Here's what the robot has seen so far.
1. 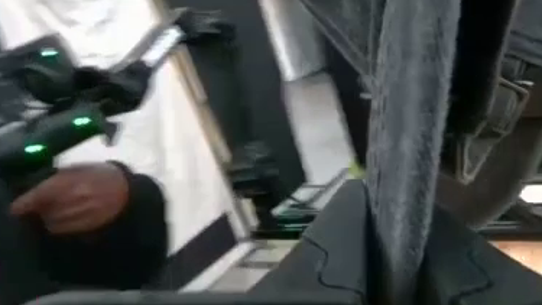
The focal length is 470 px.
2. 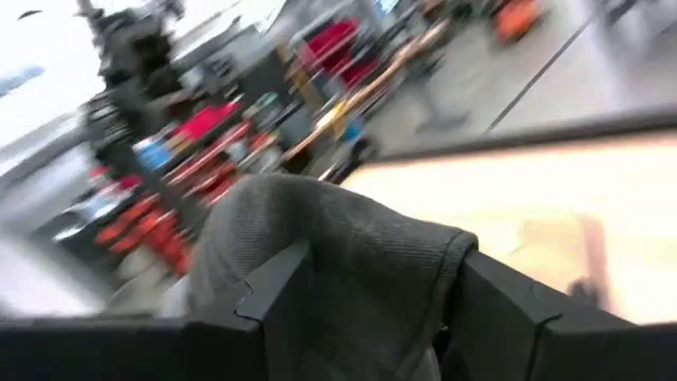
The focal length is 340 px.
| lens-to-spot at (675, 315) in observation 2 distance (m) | 0.204 |
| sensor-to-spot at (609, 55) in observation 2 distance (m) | 2.273 |
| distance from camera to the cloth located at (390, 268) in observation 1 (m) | 0.077 |
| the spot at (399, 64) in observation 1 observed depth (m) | 0.070 |
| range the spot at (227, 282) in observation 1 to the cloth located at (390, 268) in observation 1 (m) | 2.925 |
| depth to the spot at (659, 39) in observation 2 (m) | 2.050 |
